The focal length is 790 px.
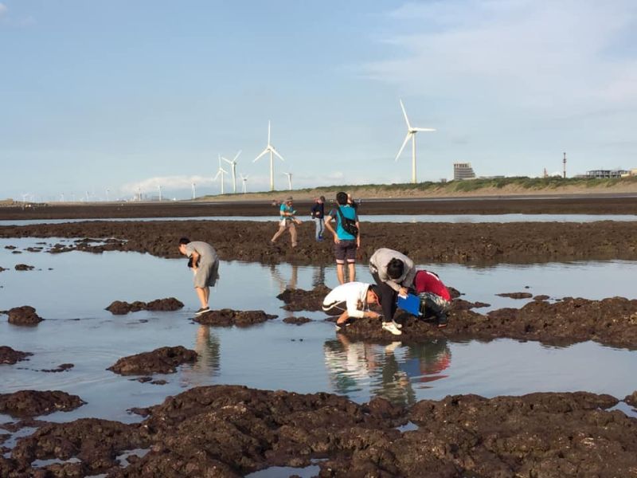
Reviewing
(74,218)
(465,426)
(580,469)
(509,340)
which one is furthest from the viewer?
(74,218)

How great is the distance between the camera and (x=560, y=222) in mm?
37000

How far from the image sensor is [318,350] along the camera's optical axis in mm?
11406

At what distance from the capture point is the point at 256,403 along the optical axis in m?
8.12

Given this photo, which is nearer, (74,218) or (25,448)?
(25,448)

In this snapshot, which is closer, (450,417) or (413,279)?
(450,417)

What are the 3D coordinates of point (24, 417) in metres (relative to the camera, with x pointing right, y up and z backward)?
(-3.04, -1.85, -8.19)

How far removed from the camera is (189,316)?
47.7 feet

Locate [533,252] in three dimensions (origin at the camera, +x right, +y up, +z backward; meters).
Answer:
(6.84, -0.44, -25.16)

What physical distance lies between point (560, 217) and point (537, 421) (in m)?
41.1

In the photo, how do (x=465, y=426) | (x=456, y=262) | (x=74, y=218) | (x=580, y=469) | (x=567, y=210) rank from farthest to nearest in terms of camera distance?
1. (x=74, y=218)
2. (x=567, y=210)
3. (x=456, y=262)
4. (x=465, y=426)
5. (x=580, y=469)

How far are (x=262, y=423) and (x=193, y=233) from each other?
99.9 feet

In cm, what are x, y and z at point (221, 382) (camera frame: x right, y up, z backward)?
(-117, -173, -959)

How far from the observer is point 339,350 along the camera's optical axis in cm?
1145

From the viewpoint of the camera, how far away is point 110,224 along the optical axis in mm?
50469

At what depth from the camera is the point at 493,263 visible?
73.9 ft

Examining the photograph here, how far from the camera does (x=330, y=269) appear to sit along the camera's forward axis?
21.7 metres

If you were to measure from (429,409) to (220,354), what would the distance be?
409 centimetres

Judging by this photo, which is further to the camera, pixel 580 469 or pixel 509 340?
pixel 509 340

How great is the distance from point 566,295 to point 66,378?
10.1 m

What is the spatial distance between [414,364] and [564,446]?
12.0 feet

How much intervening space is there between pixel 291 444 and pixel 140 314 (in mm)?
8191

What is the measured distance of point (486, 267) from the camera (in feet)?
70.5
